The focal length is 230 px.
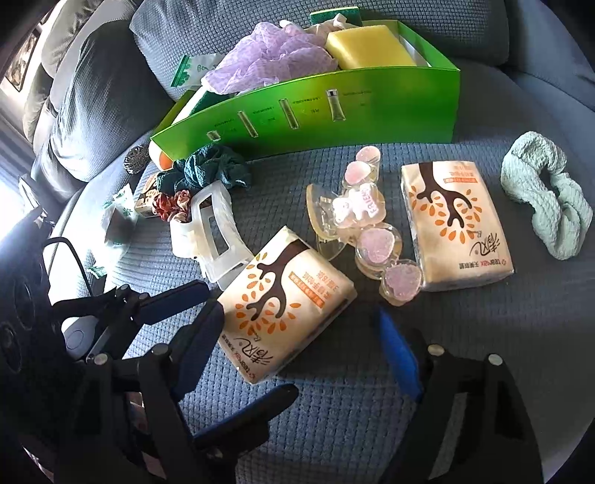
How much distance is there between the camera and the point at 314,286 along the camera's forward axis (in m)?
0.104

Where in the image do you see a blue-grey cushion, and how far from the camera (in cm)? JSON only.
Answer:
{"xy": [372, 428], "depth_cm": 8.8}

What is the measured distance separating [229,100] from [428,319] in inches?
7.70

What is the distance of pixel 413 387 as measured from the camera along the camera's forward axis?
0.202 ft

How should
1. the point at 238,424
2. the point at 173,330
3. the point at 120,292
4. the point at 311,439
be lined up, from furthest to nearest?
the point at 173,330, the point at 120,292, the point at 311,439, the point at 238,424

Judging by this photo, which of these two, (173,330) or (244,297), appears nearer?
(244,297)

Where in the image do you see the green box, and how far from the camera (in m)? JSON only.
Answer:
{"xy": [335, 115], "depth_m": 0.149}

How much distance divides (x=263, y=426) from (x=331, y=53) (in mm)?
254

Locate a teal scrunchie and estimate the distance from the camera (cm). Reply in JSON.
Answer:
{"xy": [208, 168], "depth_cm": 16.0}

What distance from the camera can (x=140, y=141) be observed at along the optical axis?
1.248ft

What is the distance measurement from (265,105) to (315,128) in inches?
1.67

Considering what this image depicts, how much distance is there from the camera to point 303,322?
3.94 inches

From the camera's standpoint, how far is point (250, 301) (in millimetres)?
114

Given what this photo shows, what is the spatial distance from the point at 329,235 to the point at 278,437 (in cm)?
12.3

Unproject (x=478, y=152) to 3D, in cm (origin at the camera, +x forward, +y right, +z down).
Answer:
(13.3, 14.6, -7.5)

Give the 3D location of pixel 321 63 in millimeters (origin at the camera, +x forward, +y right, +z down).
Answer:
(142, 18, -145)

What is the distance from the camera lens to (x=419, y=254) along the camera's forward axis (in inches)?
3.98

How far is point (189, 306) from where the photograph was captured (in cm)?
14.4

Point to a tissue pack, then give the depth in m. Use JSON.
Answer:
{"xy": [286, 302], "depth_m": 0.106}

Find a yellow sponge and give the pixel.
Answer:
(368, 50)

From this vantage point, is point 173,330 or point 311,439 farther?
point 173,330

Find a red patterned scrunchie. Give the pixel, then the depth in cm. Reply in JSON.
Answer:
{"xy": [173, 205], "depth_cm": 18.0}

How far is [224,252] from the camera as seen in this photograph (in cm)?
13.3
